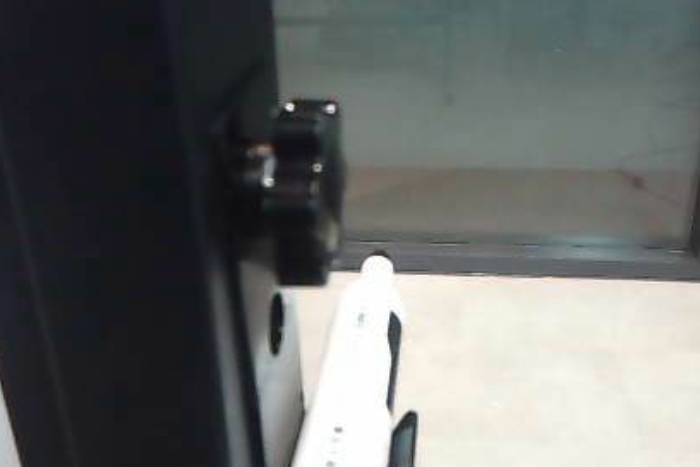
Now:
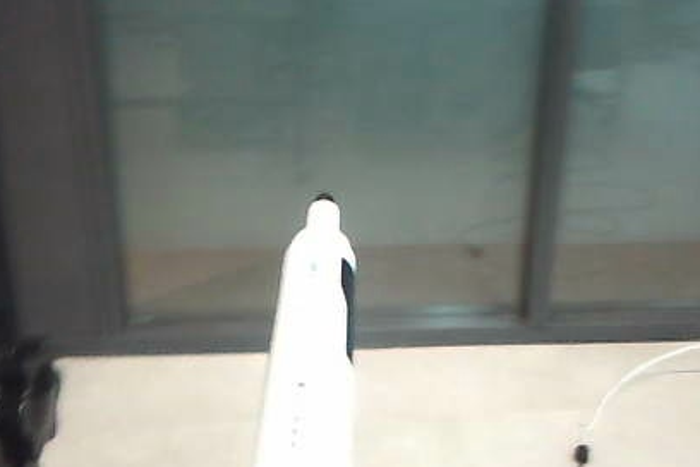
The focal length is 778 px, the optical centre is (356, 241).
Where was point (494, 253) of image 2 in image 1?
[659, 184]
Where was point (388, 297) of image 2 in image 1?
[538, 224]
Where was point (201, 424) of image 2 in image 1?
hidden
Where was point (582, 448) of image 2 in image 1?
out of view
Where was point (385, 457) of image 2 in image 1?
[536, 393]
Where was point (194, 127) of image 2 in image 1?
[343, 48]
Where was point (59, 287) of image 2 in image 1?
hidden
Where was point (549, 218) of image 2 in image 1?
out of view
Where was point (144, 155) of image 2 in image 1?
[293, 77]
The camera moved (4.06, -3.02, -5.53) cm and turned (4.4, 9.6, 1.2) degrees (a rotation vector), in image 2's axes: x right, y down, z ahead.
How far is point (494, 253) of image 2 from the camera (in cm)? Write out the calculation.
In image 1: (659, 184)
Lens distortion: small
Corrected for the turn = (659, 184) rotated by (-4.4, -9.6, -1.2) degrees = (516, 241)
Parallax in x = 516 - 494 = 22 px
Pixels from centre = 516 - 356 = 160 px
Depth = (focal length · move right - pixels from centre · move ahead) / parallax = (778 · 4.06 - 160 · (-5.53)) / 22 = (3158.68 - (-884.8)) / 22 = 4043.48 / 22 = 183.8 cm
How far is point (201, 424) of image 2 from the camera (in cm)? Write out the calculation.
In image 1: hidden, so can't triangulate
Estimated depth ≈ 159.1 cm
